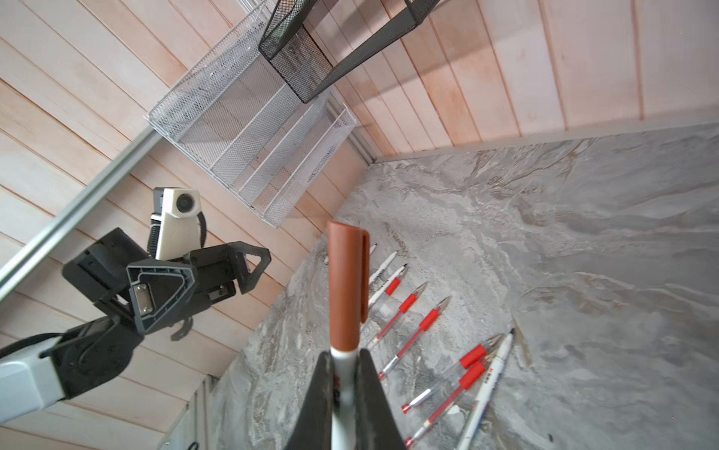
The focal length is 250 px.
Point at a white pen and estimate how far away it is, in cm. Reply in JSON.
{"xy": [500, 358], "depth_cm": 26.3}
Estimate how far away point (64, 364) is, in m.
0.26
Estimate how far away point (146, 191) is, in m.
0.56
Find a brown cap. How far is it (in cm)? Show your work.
Position in the image: (348, 239)
Opposite edges: (349, 225), (349, 350)
Apparent span = 350 - 225 = 125 px
Actual span ≈ 3.9 cm
Distance = focal length * actual span / apparent span = 250 * 3.9 / 125 = 7.8 cm
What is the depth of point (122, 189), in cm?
53.6
